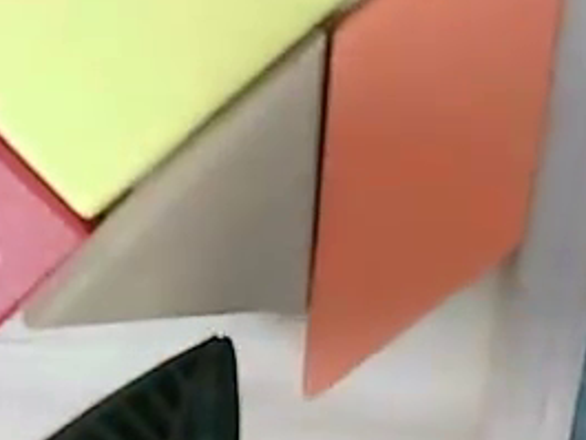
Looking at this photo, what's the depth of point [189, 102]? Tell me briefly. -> About 12.3 centimetres from the camera.
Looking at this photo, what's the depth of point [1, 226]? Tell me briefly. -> About 12.8 centimetres from the camera.
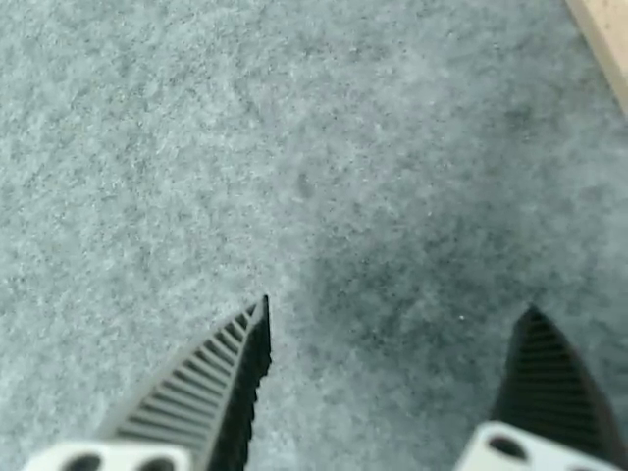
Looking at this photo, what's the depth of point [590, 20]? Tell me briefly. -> About 12.2 centimetres from the camera.
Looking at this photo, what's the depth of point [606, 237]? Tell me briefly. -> About 12.2 centimetres from the camera.
